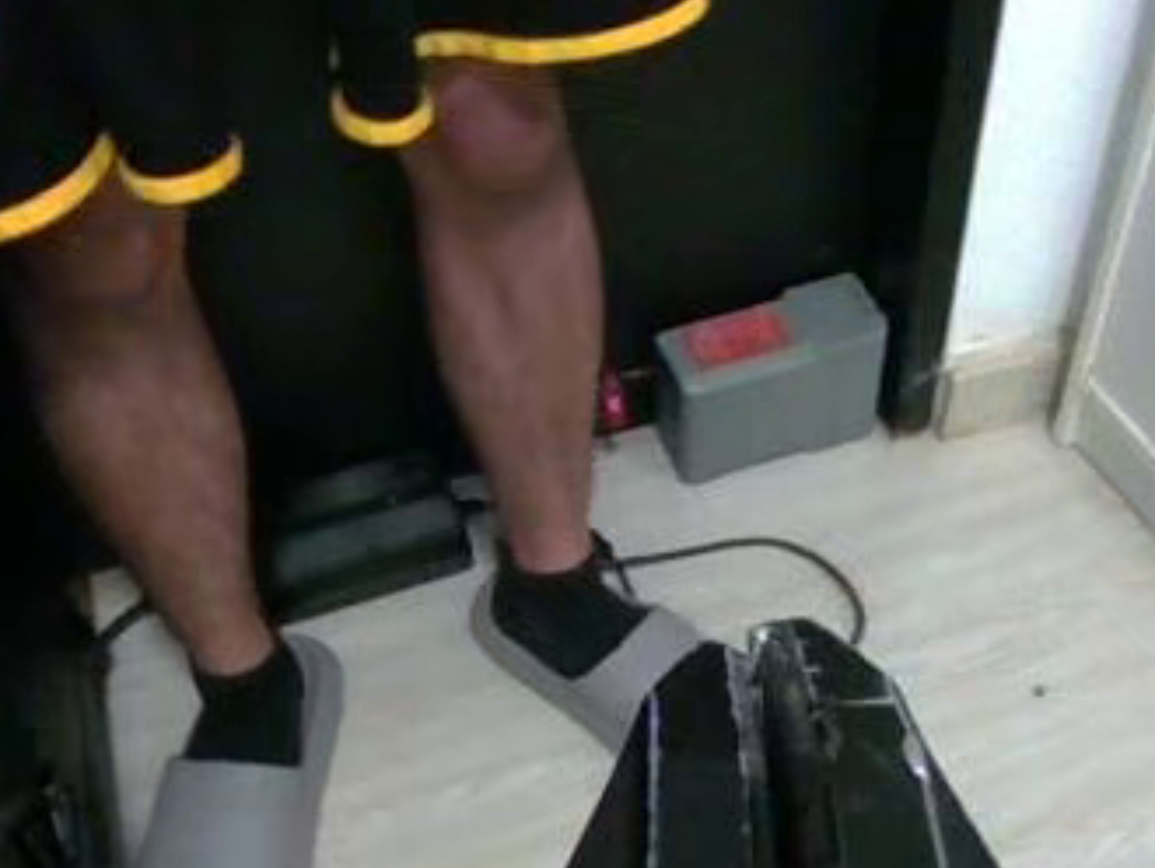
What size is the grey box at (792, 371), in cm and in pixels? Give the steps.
Actual span ≈ 17.9 cm
Opposite edges: (660, 408), (883, 347)
Span in the image = √((883 - 660)² + (408 - 347)²) = 231 px
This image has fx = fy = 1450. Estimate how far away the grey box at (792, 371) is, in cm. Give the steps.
Depth = focal length × actual span / span in the image = 1450 × 17.9 / 231 = 112.4 cm
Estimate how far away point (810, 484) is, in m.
1.171
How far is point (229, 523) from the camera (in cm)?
83.4
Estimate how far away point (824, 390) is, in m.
1.131
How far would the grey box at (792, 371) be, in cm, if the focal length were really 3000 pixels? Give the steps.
Depth = focal length × actual span / span in the image = 3000 × 17.9 / 231 = 232.5 cm
